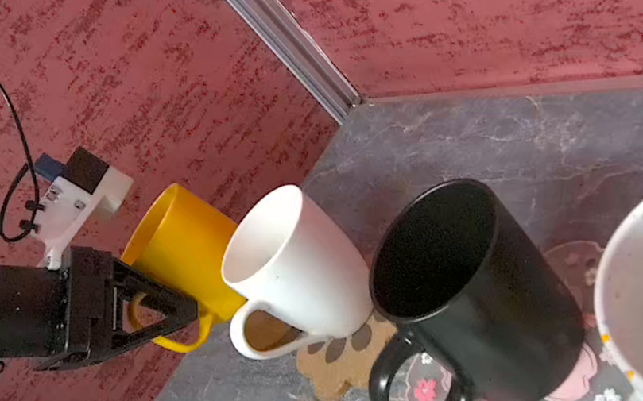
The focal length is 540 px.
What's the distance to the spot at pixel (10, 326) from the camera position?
355 mm

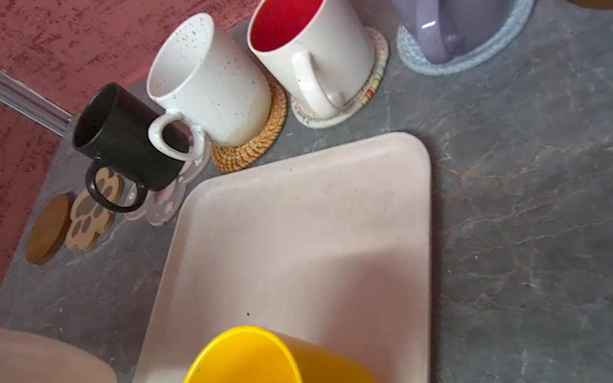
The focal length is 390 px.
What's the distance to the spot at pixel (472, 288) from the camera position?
234 mm

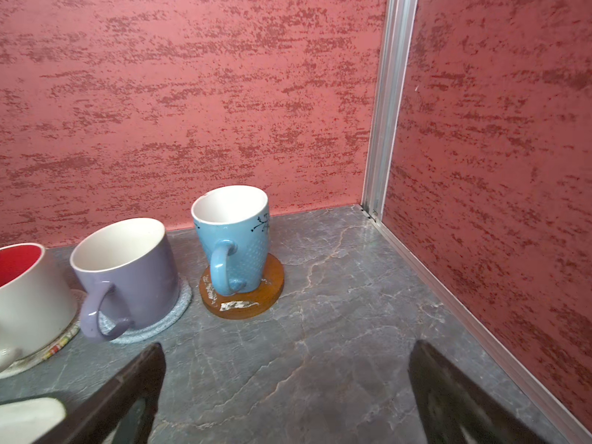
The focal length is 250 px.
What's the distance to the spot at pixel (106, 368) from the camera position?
240 mm

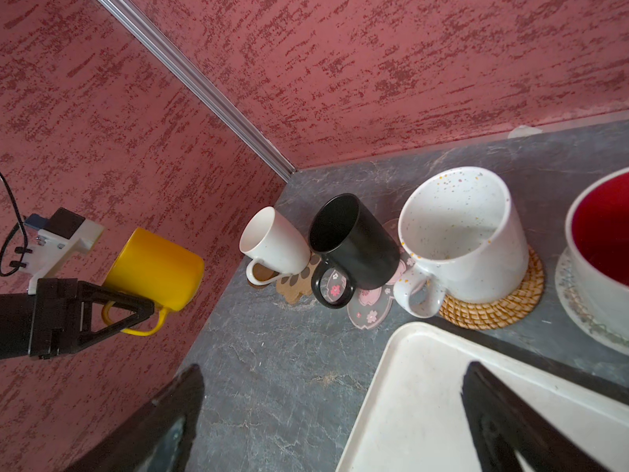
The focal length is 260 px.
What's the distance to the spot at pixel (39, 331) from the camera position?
258 mm

